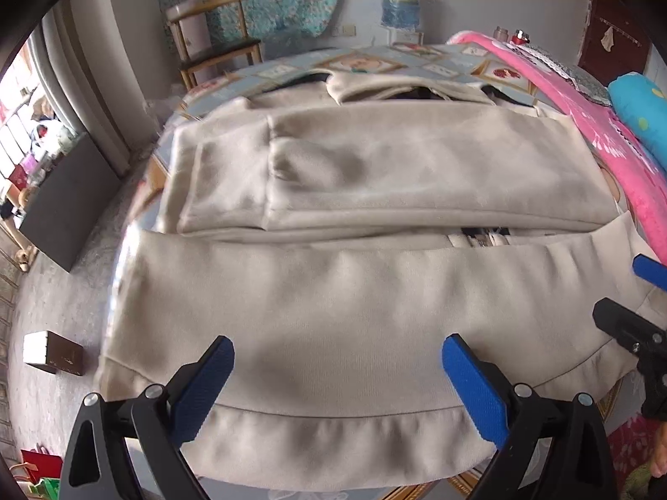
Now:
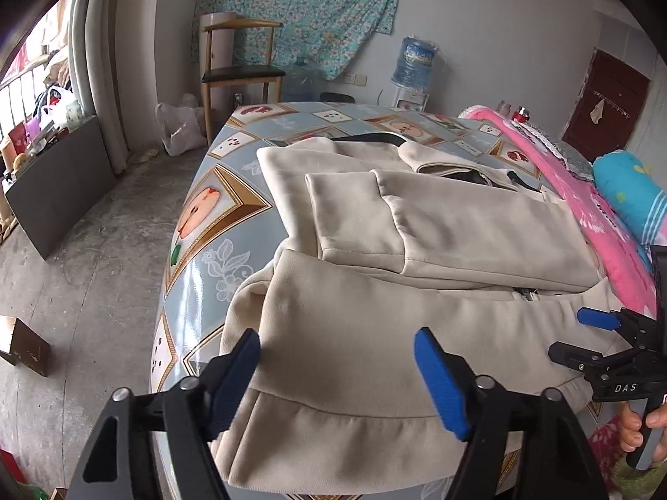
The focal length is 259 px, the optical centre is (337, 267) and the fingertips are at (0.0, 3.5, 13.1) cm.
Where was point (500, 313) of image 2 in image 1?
[411, 270]
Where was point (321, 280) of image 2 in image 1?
[164, 256]
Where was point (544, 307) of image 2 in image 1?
[512, 256]
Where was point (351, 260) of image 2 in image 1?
[206, 225]
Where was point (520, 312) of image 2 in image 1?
[453, 266]
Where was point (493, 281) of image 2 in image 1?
[410, 221]
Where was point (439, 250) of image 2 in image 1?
[328, 191]
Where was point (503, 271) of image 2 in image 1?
[427, 205]
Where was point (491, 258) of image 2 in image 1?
[415, 189]
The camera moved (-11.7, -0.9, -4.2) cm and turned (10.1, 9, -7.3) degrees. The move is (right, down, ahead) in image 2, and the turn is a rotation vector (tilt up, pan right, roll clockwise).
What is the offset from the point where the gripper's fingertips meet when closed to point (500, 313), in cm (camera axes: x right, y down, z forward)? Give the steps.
In image 1: (411, 270)
Lens distortion: too large to triangulate
Estimated depth: about 17.8 cm
Right of the camera: about 13.3 cm
Down from the camera: about 3.8 cm
From the fingertips = (right, down, depth) - fingertips = (13.3, 3.8, 17.8) - (0.0, 3.5, 13.1) = (13.3, 0.3, 4.7) cm
Between the fingers? no
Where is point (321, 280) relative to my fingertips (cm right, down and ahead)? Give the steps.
In image 1: (164, 256)
Lens distortion: too large to triangulate
Estimated depth: about 15.9 cm
Right of the camera = (x - centre x) * depth / focal length = (321 - 337) * 15.9 / 259 = -1.0 cm
Down from the camera = (y - centre y) * depth / focal length = (280 - 267) * 15.9 / 259 = 0.8 cm
From the fingertips = (right, down, depth) - fingertips = (-1.0, 0.8, 15.9) - (0.0, 3.5, 13.1) = (-1.0, -2.7, 2.8) cm
Between the fingers? no
